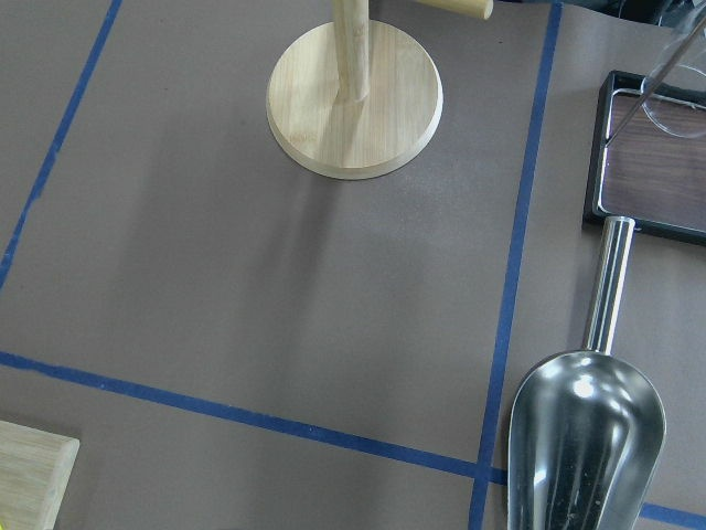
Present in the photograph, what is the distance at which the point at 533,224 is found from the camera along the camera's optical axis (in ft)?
1.333

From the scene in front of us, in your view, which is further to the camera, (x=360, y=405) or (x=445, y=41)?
(x=445, y=41)

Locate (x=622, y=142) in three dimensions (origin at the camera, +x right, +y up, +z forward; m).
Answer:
(0.218, 0.098, 0.414)

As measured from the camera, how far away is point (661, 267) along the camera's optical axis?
39.3 cm

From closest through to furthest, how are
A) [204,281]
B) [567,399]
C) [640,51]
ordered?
[567,399], [204,281], [640,51]

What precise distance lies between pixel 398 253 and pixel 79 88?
0.321 metres

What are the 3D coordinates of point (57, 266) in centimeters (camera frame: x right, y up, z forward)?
(-23.9, -0.3, 41.1)

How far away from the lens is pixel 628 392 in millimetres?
332

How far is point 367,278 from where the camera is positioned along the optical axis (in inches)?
15.74

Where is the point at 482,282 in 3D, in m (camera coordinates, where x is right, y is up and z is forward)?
(0.099, -0.015, 0.396)

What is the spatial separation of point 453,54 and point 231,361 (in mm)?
322

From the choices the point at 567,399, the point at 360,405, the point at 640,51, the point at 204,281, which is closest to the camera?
the point at 567,399

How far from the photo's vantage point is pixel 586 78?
0.439 meters

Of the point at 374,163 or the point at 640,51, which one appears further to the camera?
the point at 640,51

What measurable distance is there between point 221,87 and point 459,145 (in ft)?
0.702

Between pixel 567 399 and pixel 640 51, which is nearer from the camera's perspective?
pixel 567 399

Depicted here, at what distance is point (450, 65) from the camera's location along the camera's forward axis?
447 millimetres

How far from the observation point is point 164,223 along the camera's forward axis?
41.8 centimetres

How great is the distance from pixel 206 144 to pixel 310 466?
27.4cm

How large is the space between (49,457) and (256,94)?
0.325 meters

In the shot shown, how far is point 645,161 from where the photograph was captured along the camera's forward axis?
41.0cm

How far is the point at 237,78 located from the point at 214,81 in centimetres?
2.1

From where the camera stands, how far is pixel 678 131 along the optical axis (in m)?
0.415
